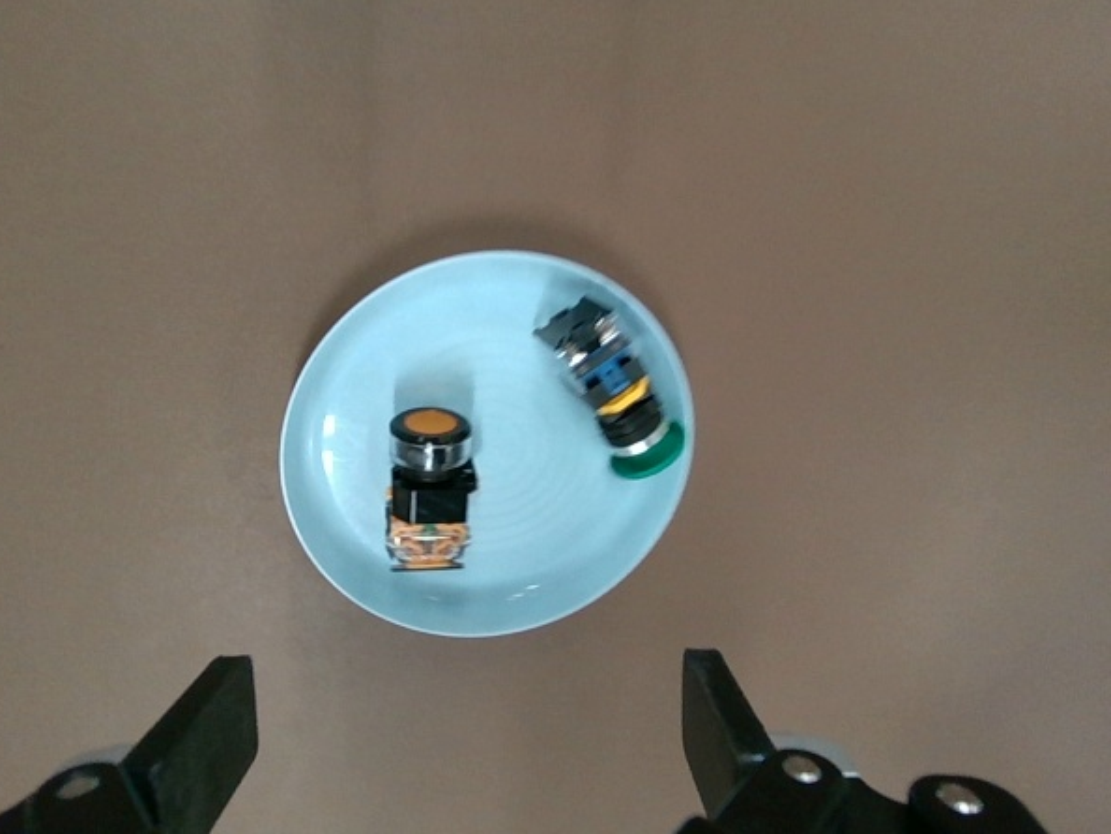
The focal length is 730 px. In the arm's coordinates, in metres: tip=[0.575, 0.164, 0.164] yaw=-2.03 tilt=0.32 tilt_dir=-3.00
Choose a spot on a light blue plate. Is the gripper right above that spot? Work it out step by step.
Light blue plate: pixel (440, 337)
Spot straight below the gripper: (424, 417)
Offset right in the image: about 0.010 m
Offset up in the image: about 0.029 m
Image right, in the arm's axes = (cos(yaw), sin(yaw)) = (cos(-2.03), sin(-2.03)) = (-0.443, -0.896)
Image up, in the arm's axes = (-sin(yaw), cos(yaw)) = (0.896, -0.443)
Move = offset right * image right + offset up * image up = 0.010 * (-0.443, -0.896) + 0.029 * (0.896, -0.443) = (0.022, -0.022) m
Target = tip + move = (0.575, 0.164) + (0.022, -0.022) = (0.597, 0.142) m
Length of the move = sqrt(0.022^2 + (-0.022)^2) = 0.031 m
Lined up (within 0.02 m)? 0.031 >= 0.02, so no
